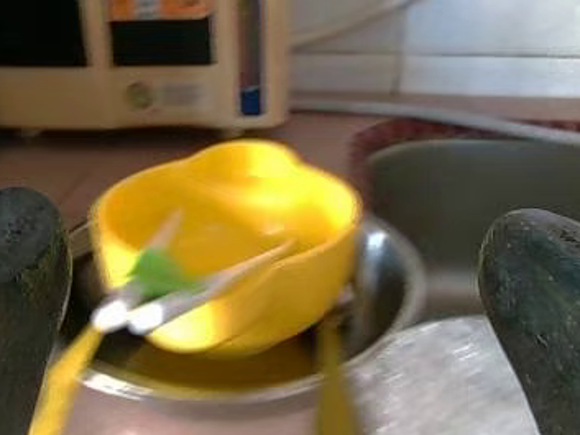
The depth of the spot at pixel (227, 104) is 45 cm.
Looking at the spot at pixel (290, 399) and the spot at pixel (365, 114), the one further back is the spot at pixel (365, 114).
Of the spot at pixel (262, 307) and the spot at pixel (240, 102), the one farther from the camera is the spot at pixel (240, 102).
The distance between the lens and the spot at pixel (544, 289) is 9 cm.
